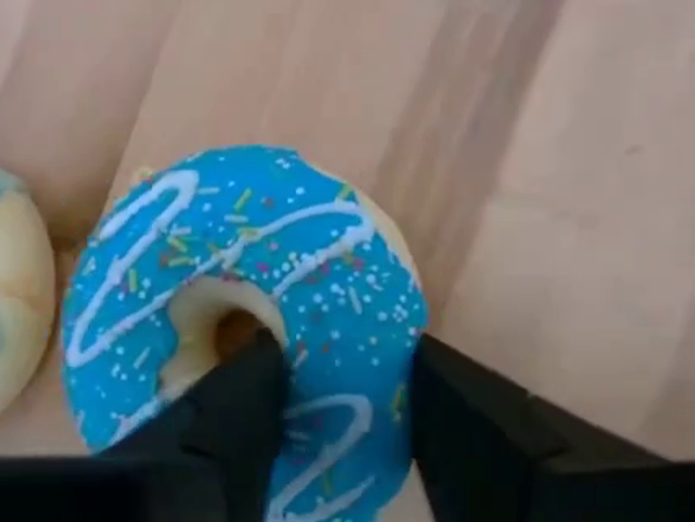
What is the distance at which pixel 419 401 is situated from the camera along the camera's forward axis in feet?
0.305

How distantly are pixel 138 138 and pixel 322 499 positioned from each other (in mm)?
99

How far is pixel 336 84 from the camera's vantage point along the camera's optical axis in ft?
0.421

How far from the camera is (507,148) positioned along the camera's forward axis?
12.3cm

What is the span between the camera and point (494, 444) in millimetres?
69

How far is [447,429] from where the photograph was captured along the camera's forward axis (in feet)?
0.269

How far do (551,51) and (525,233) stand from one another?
0.041m

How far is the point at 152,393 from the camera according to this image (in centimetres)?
9.2

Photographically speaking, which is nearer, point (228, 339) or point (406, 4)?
point (228, 339)

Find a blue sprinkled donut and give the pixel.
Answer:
[249, 315]

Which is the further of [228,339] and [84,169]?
[84,169]

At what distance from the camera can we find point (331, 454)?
9.1 cm

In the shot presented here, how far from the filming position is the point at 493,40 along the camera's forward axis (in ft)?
0.408

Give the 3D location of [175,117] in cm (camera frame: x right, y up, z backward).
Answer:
(-4.5, 3.8, -13.3)

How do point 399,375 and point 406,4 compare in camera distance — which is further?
point 406,4

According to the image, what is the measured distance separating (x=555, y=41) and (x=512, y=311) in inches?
2.39

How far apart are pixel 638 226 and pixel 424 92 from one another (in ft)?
0.178

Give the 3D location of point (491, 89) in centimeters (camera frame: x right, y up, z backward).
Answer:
(3.2, 3.9, -12.4)
